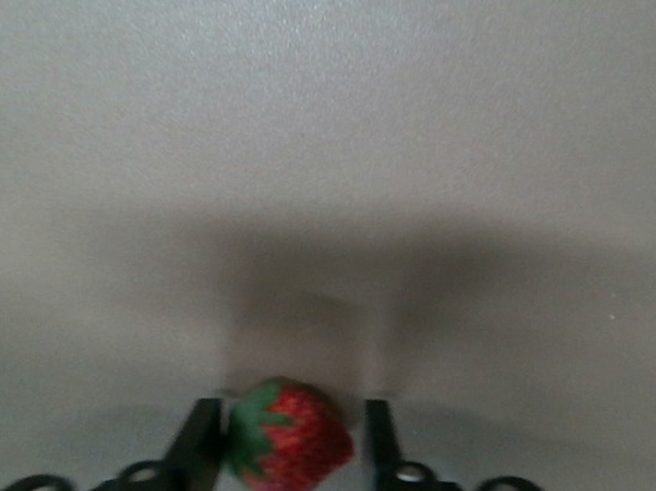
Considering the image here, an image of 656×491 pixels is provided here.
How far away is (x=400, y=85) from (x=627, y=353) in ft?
0.347

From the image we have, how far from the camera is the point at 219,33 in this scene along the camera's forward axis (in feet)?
0.463

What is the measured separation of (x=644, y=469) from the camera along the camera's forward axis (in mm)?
172

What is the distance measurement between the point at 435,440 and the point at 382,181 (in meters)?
0.083

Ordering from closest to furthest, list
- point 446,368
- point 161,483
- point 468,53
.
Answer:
point 161,483 → point 468,53 → point 446,368

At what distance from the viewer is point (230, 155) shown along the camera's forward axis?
0.488 ft

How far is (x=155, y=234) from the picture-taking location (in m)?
0.154

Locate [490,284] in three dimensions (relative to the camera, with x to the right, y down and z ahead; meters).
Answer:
(0.048, 0.011, 0.158)

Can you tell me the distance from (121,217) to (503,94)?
4.42 inches

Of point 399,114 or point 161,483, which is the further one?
point 399,114

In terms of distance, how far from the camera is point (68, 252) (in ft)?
0.507

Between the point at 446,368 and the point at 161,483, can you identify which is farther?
the point at 446,368

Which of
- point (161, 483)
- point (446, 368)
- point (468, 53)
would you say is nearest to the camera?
point (161, 483)

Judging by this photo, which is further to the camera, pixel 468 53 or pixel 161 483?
pixel 468 53

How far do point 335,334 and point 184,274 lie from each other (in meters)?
0.048

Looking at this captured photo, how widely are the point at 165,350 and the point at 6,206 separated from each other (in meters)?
0.061

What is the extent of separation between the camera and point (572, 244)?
0.155m

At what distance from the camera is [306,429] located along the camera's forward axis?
14.7 cm

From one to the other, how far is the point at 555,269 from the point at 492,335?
27mm

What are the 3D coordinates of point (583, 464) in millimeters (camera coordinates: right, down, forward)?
(81, 69, 171)

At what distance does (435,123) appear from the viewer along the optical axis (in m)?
0.147

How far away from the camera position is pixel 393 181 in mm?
151

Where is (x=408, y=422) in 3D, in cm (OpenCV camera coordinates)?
(2.5, 5.5, 16.7)
